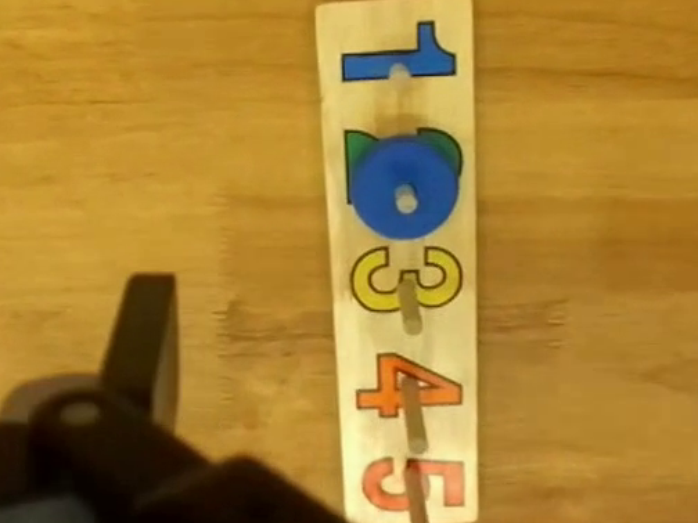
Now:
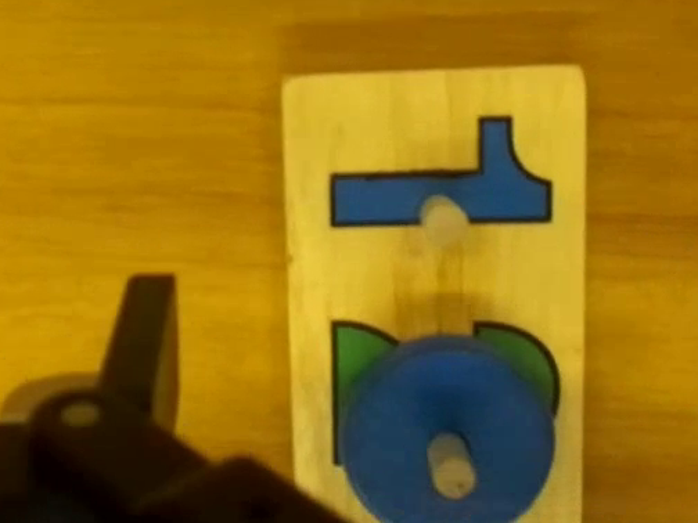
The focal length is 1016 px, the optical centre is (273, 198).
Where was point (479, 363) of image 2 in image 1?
[420, 148]
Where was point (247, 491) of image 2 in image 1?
on the gripper
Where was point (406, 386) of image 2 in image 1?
[383, 161]
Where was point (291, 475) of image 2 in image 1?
[324, 212]
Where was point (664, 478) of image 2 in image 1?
[520, 206]
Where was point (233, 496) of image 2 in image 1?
on the gripper
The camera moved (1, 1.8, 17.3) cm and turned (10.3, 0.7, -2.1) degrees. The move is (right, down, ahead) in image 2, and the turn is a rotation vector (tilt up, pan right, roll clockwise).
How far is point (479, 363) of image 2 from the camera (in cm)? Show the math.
Same point in image 1: (420, 148)
Lens distortion: small
Without the rotation = (420, 148) rotated by (-10.3, -0.7, 2.1) degrees = (407, 337)
Parallax in x = 407 - 479 = -72 px
Pixels from centre = 407 - 273 = 134 px
Depth = (focal length × move right - pixels from centre × move ahead) / parallax = (1016 × 1 - 134 × 17.3) / (-72) = (1016 - 2318.2) / (-72) = -1302.2 / (-72) = 18.1 cm
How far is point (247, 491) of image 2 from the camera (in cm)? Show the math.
Same point in image 1: it moves with the camera, so can't triangulate
Depth ≈ 9.2 cm
